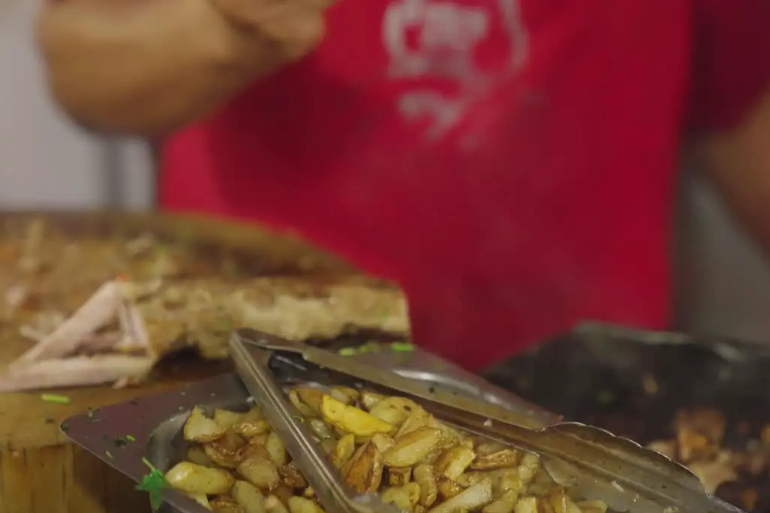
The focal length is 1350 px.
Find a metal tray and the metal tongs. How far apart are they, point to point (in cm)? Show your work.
Metal tray: at (227, 391), depth ≈ 82.1 cm
Metal tongs: at (469, 414), depth ≈ 82.2 cm
Offset in the image plane ≈ 14.7 cm
Depth offset = 82.2 − 82.1 = 0.1 cm
Distance = √(offset in the image plane² + depth offset²) = √(14.7² + 0.1²) = 14.7 cm
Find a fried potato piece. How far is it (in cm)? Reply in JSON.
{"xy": [352, 418], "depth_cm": 79.1}
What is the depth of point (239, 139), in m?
1.22
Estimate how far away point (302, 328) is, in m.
0.95
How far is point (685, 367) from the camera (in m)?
1.09
